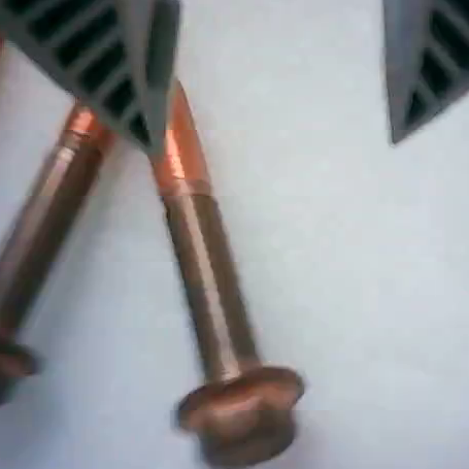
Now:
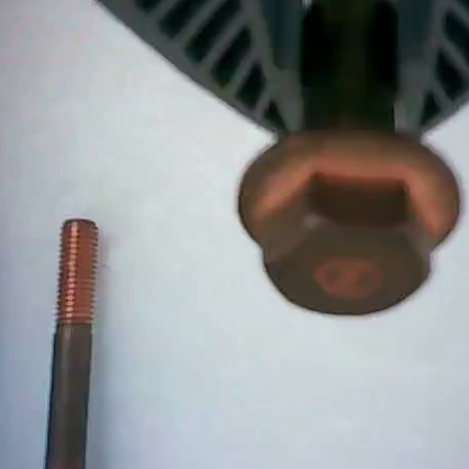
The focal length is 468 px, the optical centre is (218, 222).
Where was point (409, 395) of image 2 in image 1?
out of view
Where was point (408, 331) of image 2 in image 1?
[367, 430]
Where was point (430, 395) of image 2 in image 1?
out of view
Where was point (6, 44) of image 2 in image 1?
out of view
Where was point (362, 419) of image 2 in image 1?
out of view
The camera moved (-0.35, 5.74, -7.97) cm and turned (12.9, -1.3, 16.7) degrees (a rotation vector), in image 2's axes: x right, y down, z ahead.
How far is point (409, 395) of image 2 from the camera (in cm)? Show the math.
Match in image 1: out of view, so can't triangulate
Estimated depth ≈ 28.5 cm
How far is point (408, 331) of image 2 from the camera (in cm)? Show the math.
Match in image 1: (367, 430)
Lens distortion: small
Corrected for the turn = (367, 430) rotated by (-12.9, 1.3, -16.7) degrees = (476, 510)
Parallax in y = 510 - 331 = 179 px
Pixels from centre = 510 - 222 = 288 px
Depth = (focal length × move down - pixels from centre × move ahead) / parallax = (468 × 5.74 - 288 × (-7.97)) / 179 = (2686.32 - (-2295.36)) / 179 = 4981.68 / 179 = 27.8 cm
